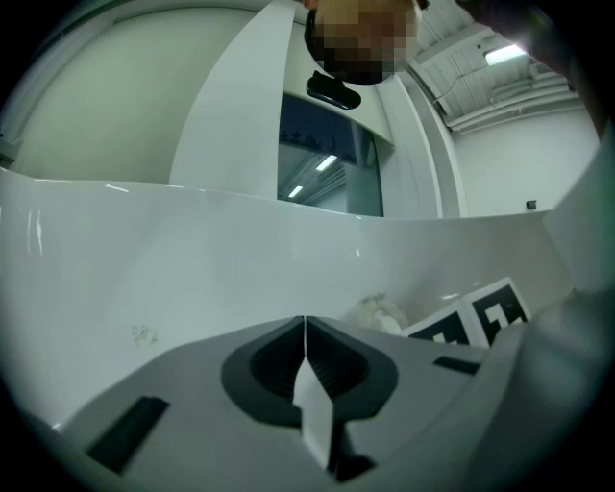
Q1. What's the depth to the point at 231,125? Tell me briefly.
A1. Approximately 22.4 cm.

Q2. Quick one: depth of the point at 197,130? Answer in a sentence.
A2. The camera is 19.3 cm from the point at 197,130.

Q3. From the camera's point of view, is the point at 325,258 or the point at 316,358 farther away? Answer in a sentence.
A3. The farther one is the point at 325,258.

